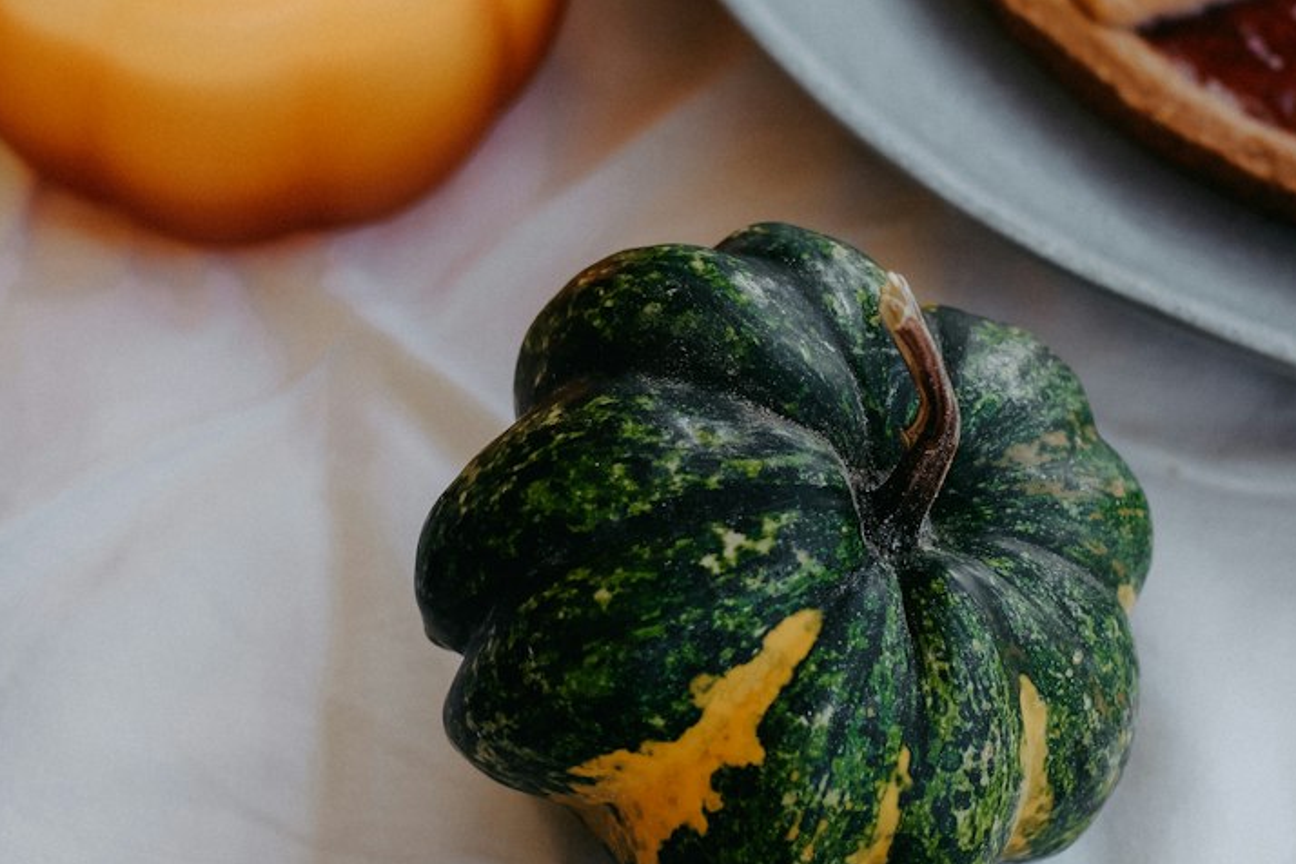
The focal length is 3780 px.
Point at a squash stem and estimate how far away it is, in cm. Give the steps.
Location: (928, 418)
Endpoints: (899, 273), (915, 534)
Size in the image = √((915 − 899)² + (534 − 273)²) = 261 px
True size ≈ 3.2 cm
Depth = focal length × true size / size in the image = 3780 × 3.2 / 261 = 46.3 cm
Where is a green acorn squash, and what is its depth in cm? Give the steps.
Location: (792, 594)
Endpoints: (554, 300), (1010, 855)
Size in the image = √((1010 − 554)² + (855 − 300)²) = 718 px
True size ≈ 8.9 cm
Depth = focal length × true size / size in the image = 3780 × 8.9 / 718 = 46.9 cm
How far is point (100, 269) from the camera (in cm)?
56.1
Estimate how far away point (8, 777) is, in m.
0.505
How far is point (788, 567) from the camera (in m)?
0.461
